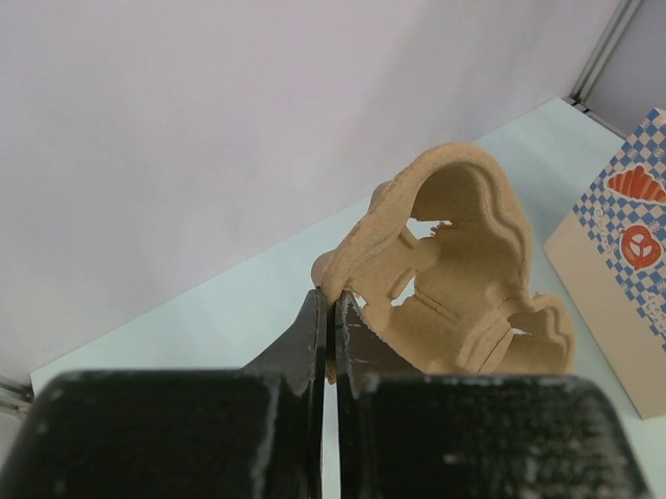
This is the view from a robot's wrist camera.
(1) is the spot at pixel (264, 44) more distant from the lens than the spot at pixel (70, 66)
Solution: Yep
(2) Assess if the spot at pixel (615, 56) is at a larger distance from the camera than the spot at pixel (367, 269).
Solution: Yep
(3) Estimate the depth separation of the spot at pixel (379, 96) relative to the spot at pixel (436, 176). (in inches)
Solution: 16.0 inches
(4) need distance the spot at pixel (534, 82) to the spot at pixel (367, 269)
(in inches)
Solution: 31.3 inches
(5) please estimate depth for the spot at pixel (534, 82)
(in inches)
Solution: 30.9 inches
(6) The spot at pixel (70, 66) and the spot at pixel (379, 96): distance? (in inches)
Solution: 14.6 inches
